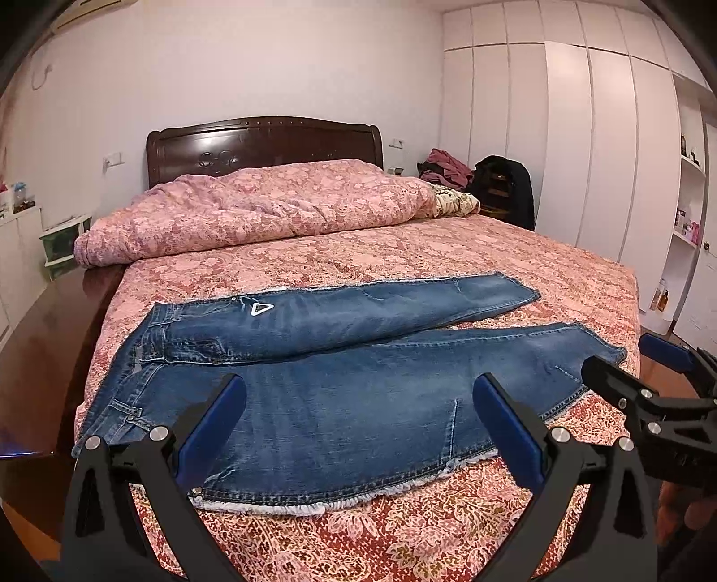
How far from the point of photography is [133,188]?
122.5cm

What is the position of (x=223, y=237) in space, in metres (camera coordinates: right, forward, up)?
(-0.399, 0.741, 0.188)

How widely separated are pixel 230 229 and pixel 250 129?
4.180 ft

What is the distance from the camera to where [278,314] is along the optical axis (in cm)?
40.4

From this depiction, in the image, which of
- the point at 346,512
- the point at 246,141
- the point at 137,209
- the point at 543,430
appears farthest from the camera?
the point at 246,141

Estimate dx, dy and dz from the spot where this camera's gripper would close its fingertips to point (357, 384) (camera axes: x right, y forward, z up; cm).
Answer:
(0.1, 17.3, -6.0)

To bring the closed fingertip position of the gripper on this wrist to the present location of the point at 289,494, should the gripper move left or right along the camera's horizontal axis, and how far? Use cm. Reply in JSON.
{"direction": "left", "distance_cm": 5.4}

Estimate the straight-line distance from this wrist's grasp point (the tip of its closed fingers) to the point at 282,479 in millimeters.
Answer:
143

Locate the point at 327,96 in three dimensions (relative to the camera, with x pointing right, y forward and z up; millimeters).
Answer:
(-235, 1760, 1636)

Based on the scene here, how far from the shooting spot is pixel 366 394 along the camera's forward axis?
0.29 metres

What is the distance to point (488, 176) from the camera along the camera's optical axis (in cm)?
200.6

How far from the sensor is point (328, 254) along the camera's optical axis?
71.6 cm

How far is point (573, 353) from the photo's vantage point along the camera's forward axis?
1.109ft

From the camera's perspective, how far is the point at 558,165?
160.8 centimetres

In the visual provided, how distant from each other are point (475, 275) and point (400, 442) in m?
0.51

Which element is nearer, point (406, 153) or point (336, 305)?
point (336, 305)

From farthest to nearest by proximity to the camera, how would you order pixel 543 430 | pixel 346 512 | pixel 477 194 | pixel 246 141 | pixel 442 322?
pixel 477 194 → pixel 246 141 → pixel 442 322 → pixel 346 512 → pixel 543 430

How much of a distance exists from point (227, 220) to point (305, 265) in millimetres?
336

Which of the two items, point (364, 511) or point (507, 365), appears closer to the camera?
point (364, 511)

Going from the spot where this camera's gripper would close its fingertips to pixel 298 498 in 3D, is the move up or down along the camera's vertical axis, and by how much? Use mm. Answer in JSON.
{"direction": "down", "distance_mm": 122}

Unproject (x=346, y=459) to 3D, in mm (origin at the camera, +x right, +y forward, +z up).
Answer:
(-9, 215, -140)

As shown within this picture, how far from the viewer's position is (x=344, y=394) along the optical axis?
0.29m

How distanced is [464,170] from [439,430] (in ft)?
8.72

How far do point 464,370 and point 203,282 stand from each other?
53.3cm

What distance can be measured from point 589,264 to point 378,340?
108.6cm

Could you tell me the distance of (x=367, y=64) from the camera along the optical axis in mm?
1780
